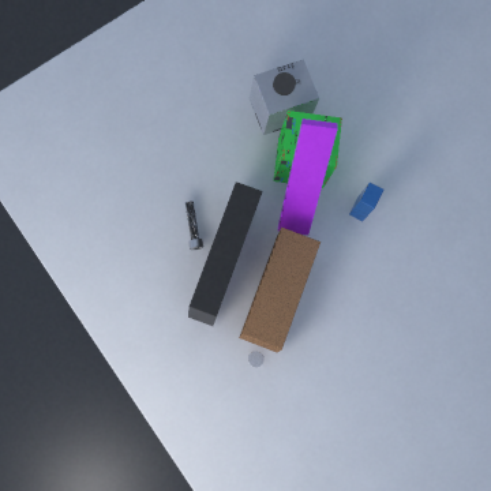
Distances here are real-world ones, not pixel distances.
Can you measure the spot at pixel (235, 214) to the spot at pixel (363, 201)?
166 millimeters
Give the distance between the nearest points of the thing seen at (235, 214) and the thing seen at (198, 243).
13 millimeters
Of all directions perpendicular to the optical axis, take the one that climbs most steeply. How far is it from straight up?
77 deg
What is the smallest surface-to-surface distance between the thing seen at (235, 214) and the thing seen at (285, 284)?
36 millimeters
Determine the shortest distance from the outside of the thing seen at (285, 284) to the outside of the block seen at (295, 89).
139 millimeters
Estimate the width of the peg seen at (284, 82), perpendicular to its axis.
28 millimeters
